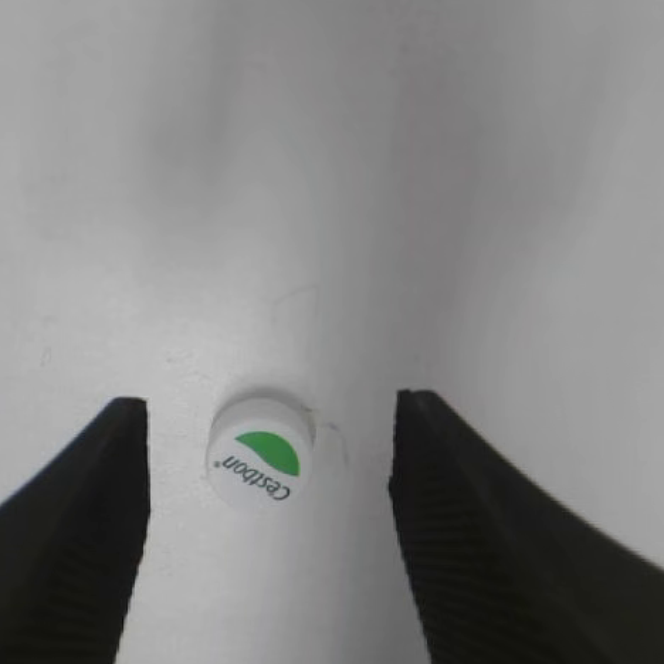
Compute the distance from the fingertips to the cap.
8.1 cm

